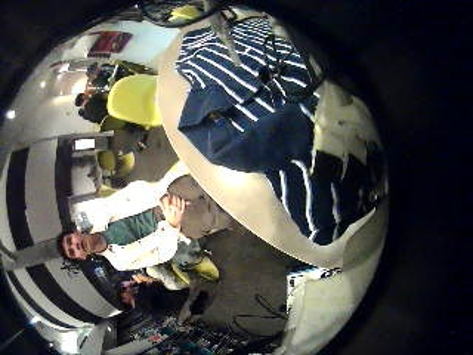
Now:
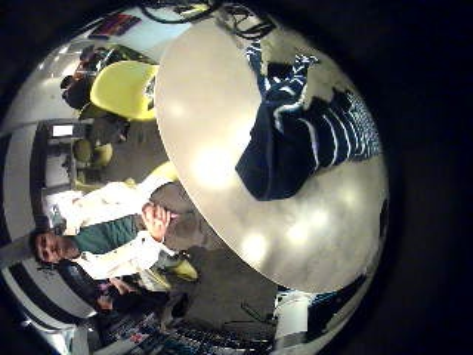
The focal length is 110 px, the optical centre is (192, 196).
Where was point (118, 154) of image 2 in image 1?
[140, 161]
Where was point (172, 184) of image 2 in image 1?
[185, 176]
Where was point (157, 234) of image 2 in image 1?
[174, 221]
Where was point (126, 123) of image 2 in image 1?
[144, 131]
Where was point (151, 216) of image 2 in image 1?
[167, 204]
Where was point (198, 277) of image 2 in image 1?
[220, 276]
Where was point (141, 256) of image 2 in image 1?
[161, 245]
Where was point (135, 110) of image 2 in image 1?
[150, 117]
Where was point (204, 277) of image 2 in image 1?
[225, 275]
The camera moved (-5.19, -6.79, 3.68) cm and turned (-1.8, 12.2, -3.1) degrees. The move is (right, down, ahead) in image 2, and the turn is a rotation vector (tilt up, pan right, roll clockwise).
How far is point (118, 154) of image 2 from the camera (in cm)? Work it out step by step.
In image 1: (140, 161)
Lens distortion: too large to triangulate
Depth by eye: about 173.6 cm
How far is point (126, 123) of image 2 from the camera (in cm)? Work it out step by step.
In image 1: (144, 131)
Lens distortion: too large to triangulate
Depth by eye: about 143.8 cm
